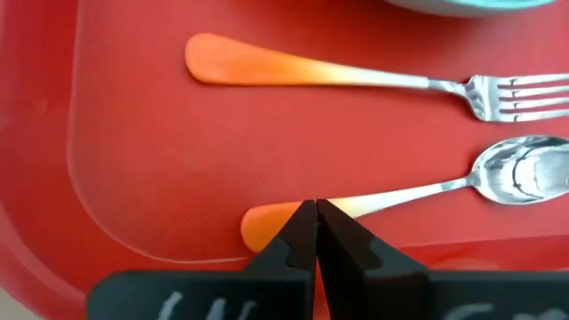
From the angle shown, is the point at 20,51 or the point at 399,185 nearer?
the point at 20,51

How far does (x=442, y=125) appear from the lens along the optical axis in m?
0.140

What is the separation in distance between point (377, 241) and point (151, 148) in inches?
3.25

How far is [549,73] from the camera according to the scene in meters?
0.159

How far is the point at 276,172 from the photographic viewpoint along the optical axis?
116 mm

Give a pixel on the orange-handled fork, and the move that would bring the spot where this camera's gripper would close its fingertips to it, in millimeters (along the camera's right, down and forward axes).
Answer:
(356, 76), offset (21, -56, 17)

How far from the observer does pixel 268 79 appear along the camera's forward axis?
0.387 ft

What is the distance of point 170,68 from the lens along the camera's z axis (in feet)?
0.363

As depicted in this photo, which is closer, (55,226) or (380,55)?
(55,226)

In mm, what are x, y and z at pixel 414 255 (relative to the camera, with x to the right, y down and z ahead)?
(56, 41, 124)

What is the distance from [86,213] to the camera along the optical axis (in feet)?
0.317

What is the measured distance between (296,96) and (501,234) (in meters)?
0.123

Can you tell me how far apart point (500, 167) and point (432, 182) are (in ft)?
0.123

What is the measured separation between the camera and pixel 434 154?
13.6cm

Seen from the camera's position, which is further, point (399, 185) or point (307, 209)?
point (399, 185)

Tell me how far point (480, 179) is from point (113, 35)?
17.1 cm

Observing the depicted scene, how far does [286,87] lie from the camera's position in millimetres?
122

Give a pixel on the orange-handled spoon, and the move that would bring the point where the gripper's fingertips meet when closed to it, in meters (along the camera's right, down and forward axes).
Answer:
(418, 192), offset (0.049, -0.005, 0.019)

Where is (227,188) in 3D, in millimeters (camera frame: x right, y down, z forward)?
(-22, 11, 110)
